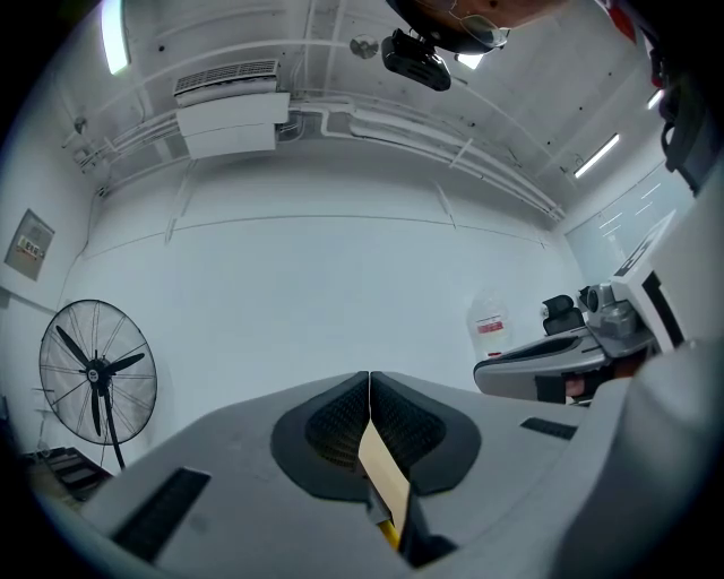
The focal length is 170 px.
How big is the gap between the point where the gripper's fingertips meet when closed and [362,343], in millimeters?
892

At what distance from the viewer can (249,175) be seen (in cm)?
119.4

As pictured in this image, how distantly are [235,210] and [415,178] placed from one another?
1818mm

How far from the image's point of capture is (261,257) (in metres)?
0.985

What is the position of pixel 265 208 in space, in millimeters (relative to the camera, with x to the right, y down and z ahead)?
(-762, -615, 1113)

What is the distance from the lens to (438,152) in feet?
4.289

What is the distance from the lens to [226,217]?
1012 millimetres

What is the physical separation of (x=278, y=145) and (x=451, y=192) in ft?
6.647

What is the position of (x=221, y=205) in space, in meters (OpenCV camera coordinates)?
(-1.148, -0.672, 1.032)

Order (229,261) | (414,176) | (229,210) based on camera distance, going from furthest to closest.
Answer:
(414,176), (229,210), (229,261)

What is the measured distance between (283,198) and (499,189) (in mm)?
3555

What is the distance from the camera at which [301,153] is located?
4.743 ft

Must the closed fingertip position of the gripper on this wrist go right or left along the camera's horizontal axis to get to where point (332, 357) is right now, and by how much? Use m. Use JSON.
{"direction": "left", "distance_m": 0.196}

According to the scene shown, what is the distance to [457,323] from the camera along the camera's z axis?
116.7 centimetres

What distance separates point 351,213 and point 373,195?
0.342 m

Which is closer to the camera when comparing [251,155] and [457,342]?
[457,342]

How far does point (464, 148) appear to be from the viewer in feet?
4.043

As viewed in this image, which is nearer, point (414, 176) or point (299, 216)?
point (299, 216)

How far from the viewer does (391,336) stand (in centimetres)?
101.8

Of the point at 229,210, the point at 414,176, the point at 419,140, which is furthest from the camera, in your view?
the point at 414,176

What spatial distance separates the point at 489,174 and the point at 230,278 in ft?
8.796

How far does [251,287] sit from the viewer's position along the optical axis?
90.7cm

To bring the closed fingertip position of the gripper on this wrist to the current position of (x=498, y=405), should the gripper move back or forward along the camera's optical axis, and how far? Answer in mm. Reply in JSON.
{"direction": "back", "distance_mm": 62}

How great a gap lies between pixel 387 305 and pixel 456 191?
185.0 centimetres

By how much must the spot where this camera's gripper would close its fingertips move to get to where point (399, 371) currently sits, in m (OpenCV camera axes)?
(0.194, 0.437, 0.845)

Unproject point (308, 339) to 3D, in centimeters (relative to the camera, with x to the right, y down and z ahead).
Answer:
(-31.9, 27.8, 89.7)

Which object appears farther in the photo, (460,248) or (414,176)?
(414,176)
